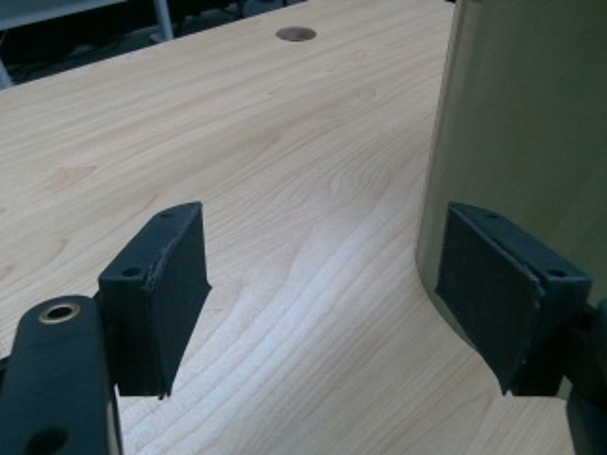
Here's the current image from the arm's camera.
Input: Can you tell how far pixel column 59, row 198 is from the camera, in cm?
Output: 28.1 cm
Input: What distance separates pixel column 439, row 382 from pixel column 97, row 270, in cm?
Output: 19.6 cm
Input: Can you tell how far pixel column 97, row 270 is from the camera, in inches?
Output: 9.4 in
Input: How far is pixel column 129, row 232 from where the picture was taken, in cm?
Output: 26.0 cm
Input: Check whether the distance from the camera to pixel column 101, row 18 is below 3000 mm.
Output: Yep
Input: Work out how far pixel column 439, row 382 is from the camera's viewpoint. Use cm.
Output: 19.6 cm
